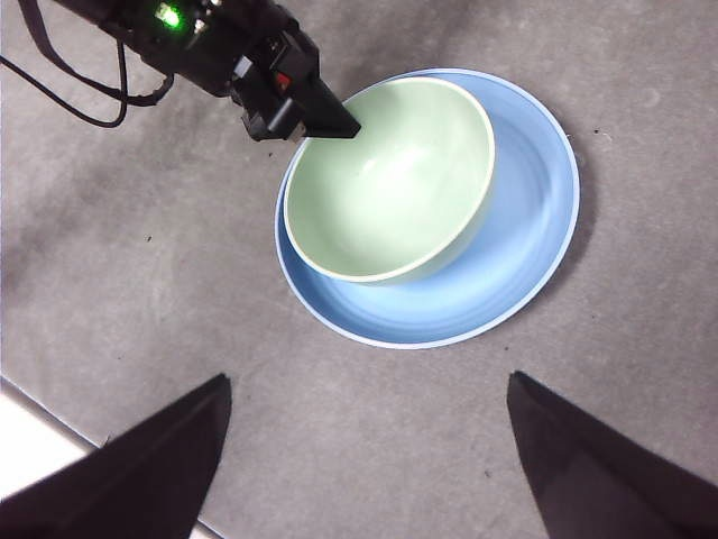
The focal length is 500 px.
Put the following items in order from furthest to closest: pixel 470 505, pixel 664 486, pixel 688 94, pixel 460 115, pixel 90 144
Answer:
pixel 90 144, pixel 688 94, pixel 460 115, pixel 470 505, pixel 664 486

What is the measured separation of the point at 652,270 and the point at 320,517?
0.245 m

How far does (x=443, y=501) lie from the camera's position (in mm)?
288

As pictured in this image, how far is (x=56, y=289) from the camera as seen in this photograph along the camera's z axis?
431 millimetres

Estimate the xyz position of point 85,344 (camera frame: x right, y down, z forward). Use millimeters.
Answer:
(-223, 60, 402)

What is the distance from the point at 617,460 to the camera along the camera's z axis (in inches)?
3.17

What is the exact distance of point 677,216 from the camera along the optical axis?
0.304 m

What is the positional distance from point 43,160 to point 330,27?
0.307m

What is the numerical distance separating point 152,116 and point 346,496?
0.375 metres

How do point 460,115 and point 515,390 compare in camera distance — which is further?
point 460,115

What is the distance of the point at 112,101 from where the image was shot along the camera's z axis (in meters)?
0.496

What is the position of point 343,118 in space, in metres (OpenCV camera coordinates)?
(-0.015, -0.096, 0.323)

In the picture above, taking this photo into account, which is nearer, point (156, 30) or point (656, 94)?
point (156, 30)

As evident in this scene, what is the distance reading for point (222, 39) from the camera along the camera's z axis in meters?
0.266

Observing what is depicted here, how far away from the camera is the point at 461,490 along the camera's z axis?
0.287 meters

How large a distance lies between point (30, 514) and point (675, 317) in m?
0.308

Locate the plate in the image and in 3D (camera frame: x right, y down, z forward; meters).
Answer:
(515, 258), at (0.093, -0.006, 0.318)

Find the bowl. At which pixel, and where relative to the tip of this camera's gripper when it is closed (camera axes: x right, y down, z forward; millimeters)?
[387,180], offset (13, -91, 232)

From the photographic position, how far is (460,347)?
1.035 feet
